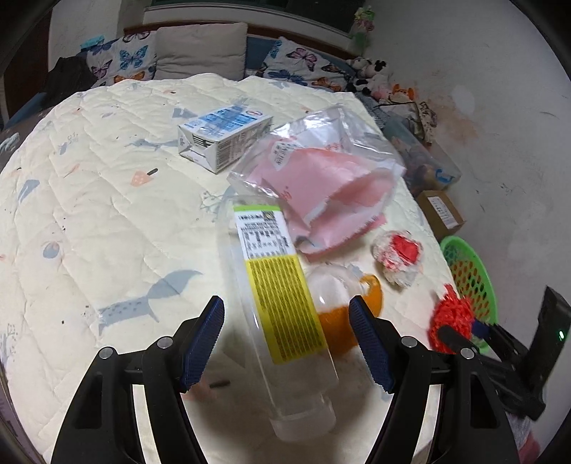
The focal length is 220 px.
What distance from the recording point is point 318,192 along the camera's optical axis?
0.147 m

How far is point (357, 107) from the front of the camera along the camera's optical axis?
0.443 metres

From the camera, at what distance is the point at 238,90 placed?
1.211 feet

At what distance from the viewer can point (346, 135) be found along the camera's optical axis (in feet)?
0.481

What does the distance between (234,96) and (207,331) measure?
41.9 centimetres

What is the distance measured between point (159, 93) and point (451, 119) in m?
1.322

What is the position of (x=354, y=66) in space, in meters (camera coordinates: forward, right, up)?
(1.197, 0.525, 1.326)

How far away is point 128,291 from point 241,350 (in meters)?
0.100

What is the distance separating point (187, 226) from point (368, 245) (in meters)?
0.189

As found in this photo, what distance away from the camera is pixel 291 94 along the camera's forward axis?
0.408 metres

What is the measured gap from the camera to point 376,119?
3.566ft

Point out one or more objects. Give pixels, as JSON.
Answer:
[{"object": "clear bottle", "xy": [278, 307]}]

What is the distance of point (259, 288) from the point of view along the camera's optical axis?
118 mm

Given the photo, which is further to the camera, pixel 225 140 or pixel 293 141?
pixel 225 140

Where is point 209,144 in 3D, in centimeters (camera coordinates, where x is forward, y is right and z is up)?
(19.5, -7.5, 9.8)

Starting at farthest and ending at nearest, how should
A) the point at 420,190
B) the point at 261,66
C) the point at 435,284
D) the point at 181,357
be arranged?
the point at 261,66 → the point at 420,190 → the point at 435,284 → the point at 181,357

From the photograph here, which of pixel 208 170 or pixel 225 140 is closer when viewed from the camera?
pixel 225 140

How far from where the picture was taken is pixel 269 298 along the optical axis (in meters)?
0.117
